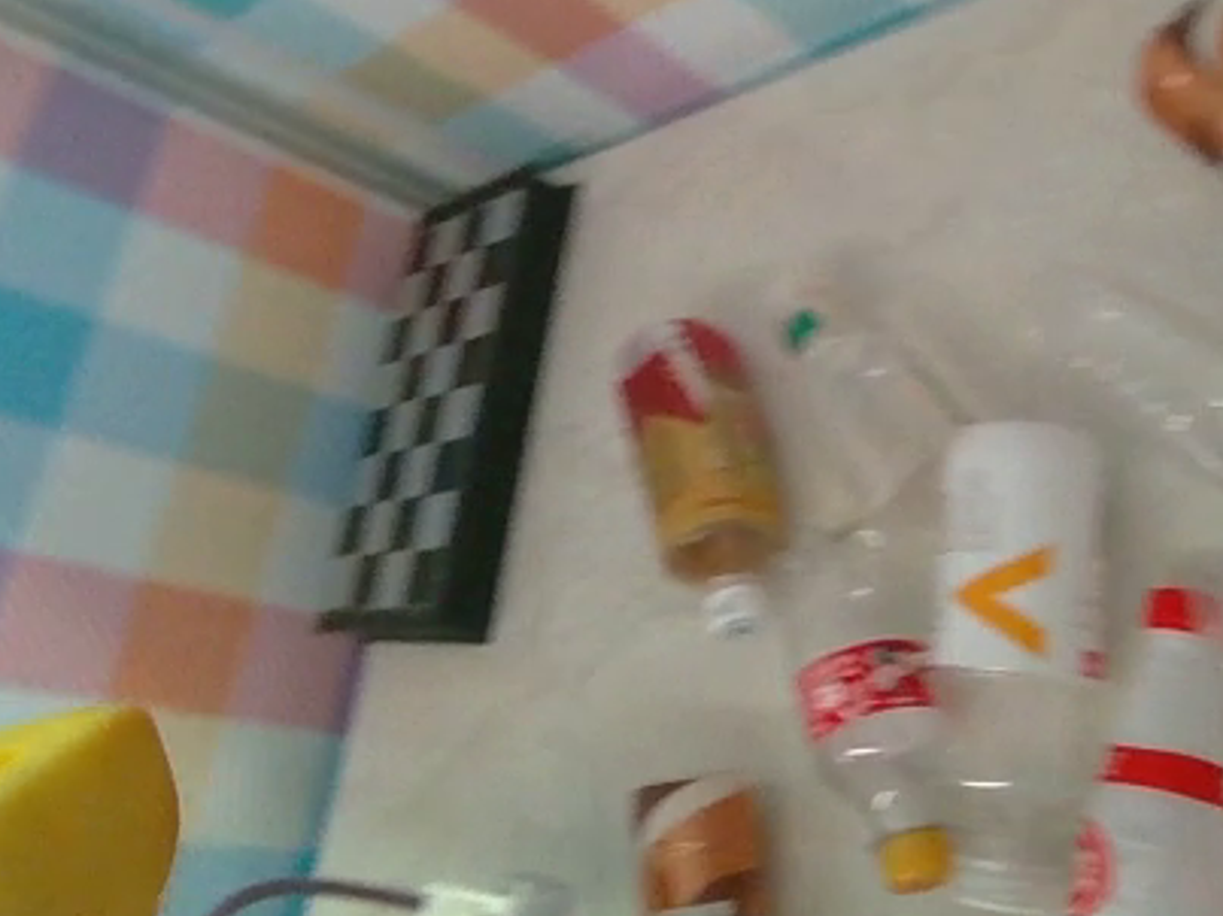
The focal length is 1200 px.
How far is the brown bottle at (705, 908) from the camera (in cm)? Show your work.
True span ≈ 5.7 cm
Edges: (645, 913), (769, 903)
Span in pixels = √((769 - 645)² + (913 - 903)²) = 124 px
Depth = focal length × true span / span in pixels = 1200 × 5.7 / 124 = 55.2 cm
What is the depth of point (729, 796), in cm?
56.2
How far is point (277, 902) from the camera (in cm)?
89.8
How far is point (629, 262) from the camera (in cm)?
84.9
